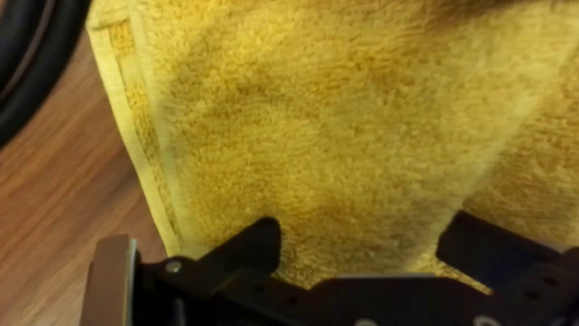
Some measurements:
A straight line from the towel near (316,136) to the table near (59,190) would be 11.2 centimeters long.
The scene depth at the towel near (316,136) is 12.9 centimeters.
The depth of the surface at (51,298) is 15.8 centimeters.
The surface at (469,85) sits 11.6 centimeters from the camera.
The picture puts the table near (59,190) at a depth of 14.2 centimeters.
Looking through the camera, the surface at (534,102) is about 11.7 centimeters away.
